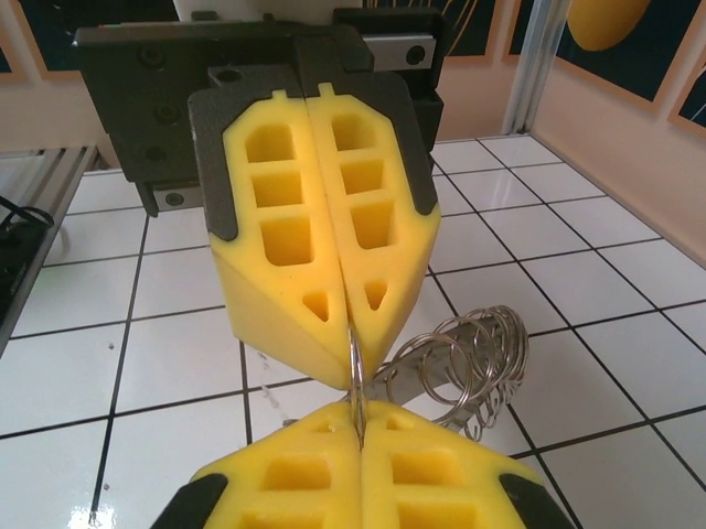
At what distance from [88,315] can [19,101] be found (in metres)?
0.410

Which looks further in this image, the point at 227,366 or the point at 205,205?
the point at 227,366

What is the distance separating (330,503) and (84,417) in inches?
13.53

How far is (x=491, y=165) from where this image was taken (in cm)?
65.2

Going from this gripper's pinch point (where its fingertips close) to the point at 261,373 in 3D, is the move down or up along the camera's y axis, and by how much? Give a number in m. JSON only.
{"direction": "down", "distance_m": 0.052}

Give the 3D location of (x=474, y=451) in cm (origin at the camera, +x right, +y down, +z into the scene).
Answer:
(2.0, 2.9, 7.0)

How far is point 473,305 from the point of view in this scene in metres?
0.427

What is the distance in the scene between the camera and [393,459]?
0.069m

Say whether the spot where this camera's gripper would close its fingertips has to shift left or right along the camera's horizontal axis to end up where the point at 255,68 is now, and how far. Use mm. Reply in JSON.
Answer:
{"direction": "left", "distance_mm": 27}

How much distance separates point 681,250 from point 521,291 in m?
0.234

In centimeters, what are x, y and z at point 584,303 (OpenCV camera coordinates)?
(23.1, 3.4, 43.2)

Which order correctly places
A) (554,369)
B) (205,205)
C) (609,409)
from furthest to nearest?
(554,369), (609,409), (205,205)

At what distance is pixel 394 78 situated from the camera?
0.110 meters

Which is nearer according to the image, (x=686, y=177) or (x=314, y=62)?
(x=314, y=62)

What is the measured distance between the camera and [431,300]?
0.431 m

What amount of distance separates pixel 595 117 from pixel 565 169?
0.294ft

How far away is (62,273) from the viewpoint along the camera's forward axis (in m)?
0.446

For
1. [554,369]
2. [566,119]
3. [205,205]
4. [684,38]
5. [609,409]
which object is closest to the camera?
[205,205]

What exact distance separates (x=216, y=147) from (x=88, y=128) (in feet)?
2.269

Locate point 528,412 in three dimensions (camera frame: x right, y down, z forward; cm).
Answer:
(13.8, 11.2, 33.8)

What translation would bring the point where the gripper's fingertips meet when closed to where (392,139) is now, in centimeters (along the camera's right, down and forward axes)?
(0.7, -6.5, 1.0)

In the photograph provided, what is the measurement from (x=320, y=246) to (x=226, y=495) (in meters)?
0.049

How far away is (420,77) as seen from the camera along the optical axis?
143 millimetres

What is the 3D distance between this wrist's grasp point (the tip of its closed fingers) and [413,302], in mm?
30

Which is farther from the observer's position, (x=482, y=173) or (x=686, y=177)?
(x=482, y=173)

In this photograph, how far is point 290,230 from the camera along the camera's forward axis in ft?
0.307

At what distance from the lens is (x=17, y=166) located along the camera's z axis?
60.7 centimetres
